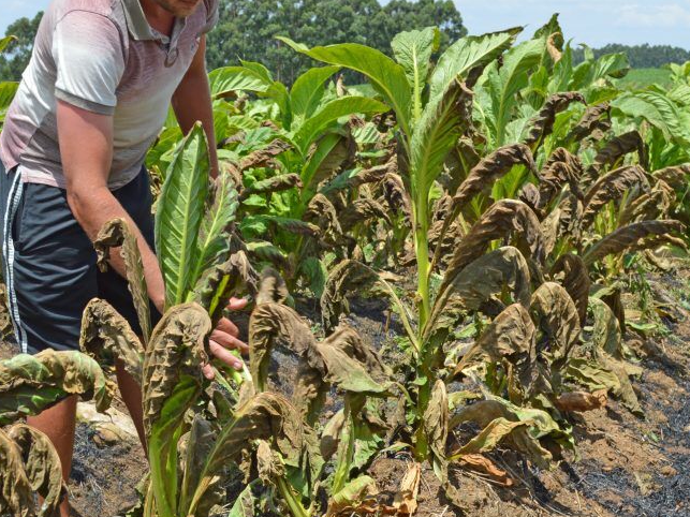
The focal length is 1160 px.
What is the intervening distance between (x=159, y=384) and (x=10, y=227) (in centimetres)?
104

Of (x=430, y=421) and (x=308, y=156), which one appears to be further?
(x=308, y=156)

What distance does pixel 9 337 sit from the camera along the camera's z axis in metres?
5.37

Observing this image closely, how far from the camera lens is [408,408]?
4.44 m

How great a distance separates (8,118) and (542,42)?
314cm

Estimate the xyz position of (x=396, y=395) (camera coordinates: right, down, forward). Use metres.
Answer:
(0.19, 0.51, 4.38)

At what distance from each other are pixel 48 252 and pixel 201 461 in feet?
2.74

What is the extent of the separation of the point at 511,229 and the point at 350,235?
8.21 feet

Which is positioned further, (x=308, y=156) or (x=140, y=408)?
(x=308, y=156)

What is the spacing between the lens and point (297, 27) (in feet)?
128

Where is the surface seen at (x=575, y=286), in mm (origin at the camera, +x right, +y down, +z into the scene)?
(938, 114, 4792)

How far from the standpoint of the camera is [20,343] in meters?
3.37

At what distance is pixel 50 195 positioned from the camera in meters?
3.24

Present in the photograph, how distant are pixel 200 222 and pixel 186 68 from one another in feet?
2.43

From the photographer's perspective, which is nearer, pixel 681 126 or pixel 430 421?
pixel 430 421

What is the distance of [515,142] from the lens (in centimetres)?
469

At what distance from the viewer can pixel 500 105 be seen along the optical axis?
530cm

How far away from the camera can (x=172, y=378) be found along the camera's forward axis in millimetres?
2472

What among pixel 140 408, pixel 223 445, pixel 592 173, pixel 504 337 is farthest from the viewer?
pixel 592 173

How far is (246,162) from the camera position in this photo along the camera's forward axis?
220 inches

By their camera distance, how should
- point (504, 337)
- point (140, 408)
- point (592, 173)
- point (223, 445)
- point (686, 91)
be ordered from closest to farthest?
point (223, 445) → point (140, 408) → point (504, 337) → point (592, 173) → point (686, 91)

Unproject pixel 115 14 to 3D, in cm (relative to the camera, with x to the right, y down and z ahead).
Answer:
(-60, -63, 296)

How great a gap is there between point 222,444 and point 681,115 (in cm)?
568
